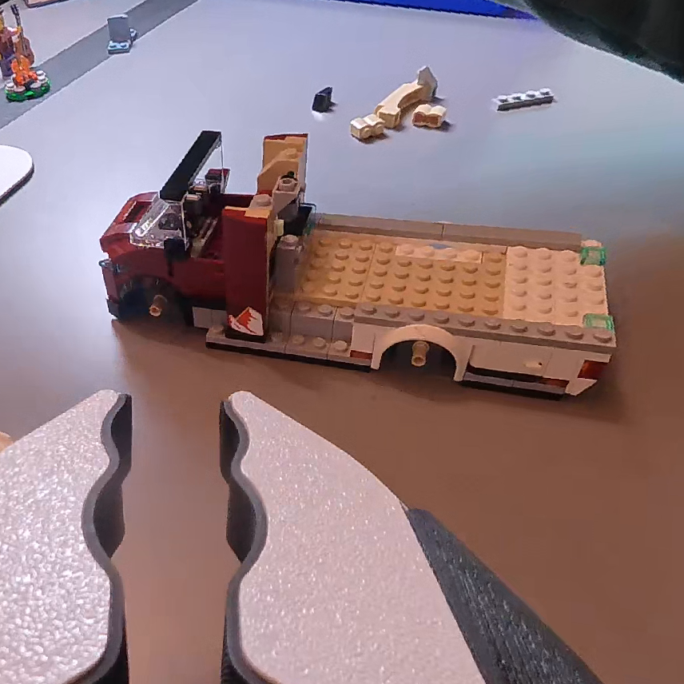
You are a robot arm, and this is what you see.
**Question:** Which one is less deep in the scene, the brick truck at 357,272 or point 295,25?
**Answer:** brick truck at 357,272

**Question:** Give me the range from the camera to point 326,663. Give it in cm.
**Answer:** 6.9

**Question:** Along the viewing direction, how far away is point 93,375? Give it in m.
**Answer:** 0.242

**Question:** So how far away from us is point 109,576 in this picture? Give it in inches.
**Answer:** 2.9

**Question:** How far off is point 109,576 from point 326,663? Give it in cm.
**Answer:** 2.9

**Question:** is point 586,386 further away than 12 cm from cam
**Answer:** yes

